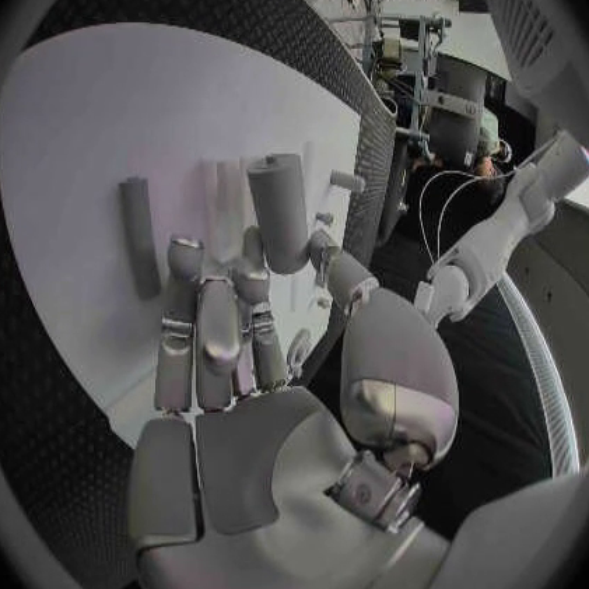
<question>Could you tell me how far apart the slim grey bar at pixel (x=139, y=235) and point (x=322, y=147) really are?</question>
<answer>Estimated: 19.9cm.</answer>
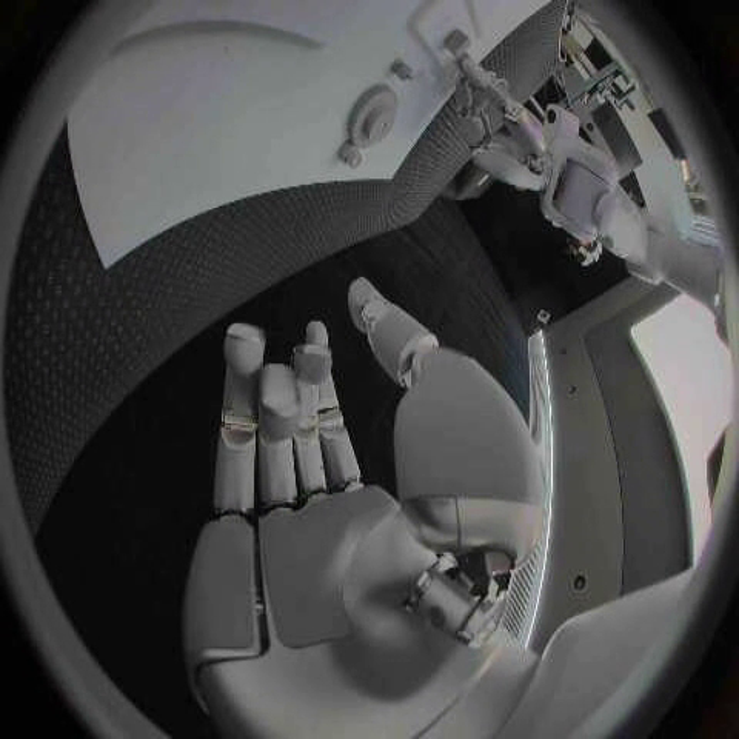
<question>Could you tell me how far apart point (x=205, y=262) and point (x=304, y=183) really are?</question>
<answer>Estimated: 11.8cm.</answer>
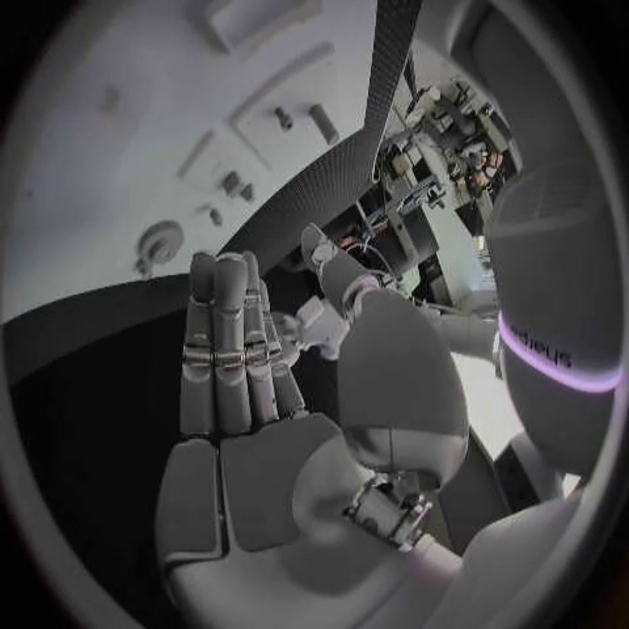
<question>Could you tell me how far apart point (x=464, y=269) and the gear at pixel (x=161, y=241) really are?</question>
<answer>Estimated: 426.9cm.</answer>
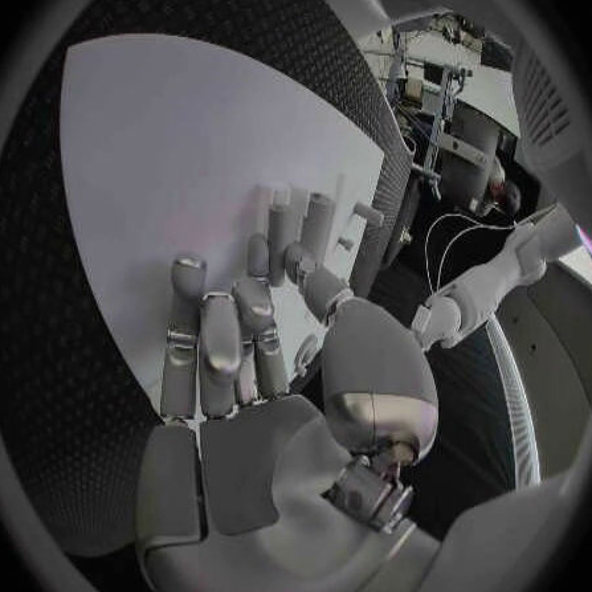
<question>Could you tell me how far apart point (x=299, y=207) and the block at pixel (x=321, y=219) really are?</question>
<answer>Estimated: 2.6cm.</answer>
